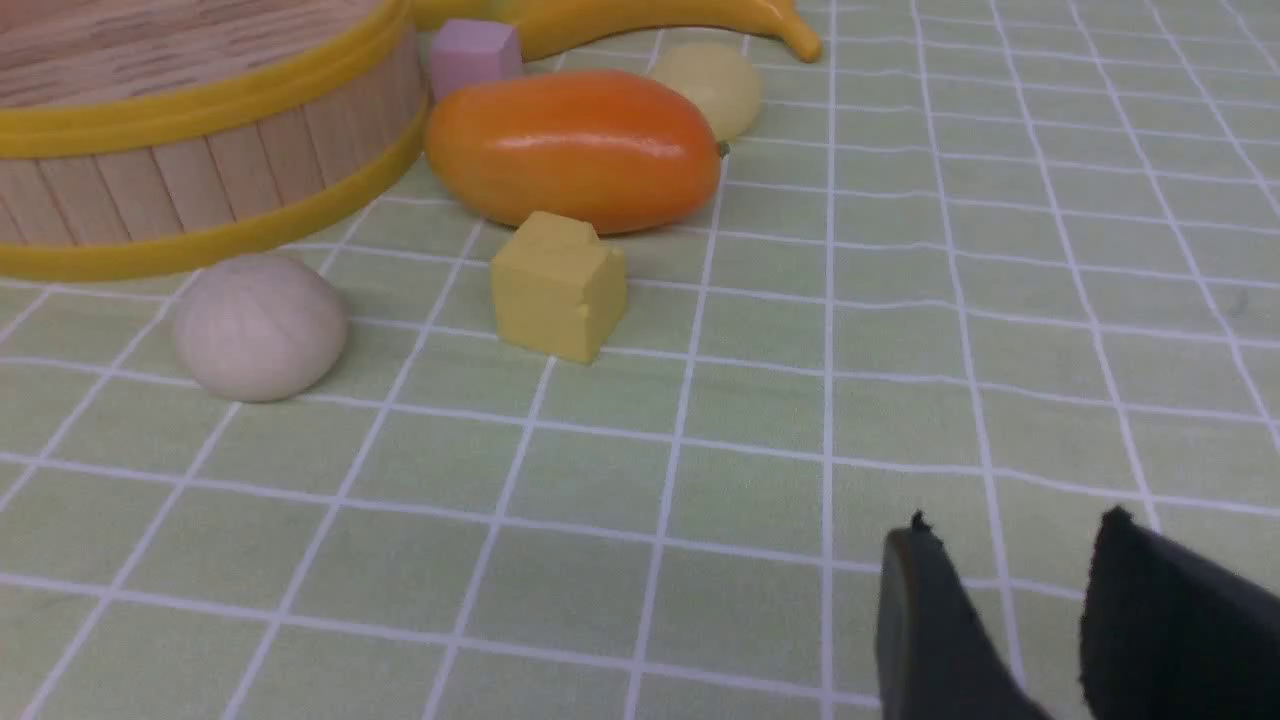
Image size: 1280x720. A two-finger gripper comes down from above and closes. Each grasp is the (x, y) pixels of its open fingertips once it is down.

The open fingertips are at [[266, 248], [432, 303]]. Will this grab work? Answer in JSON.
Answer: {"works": false, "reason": "misses"}

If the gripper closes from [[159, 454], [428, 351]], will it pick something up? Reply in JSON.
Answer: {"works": false, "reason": "slips"}

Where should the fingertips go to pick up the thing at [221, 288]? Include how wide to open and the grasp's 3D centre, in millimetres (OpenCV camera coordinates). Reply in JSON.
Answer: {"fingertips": [[151, 386], [379, 315]], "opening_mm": 73, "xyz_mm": [-130, -9, 304]}

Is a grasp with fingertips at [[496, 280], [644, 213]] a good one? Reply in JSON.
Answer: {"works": false, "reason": "slips"}

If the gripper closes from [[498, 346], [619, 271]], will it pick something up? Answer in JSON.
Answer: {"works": true}

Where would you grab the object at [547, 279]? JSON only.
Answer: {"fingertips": [[502, 364], [651, 274]]}

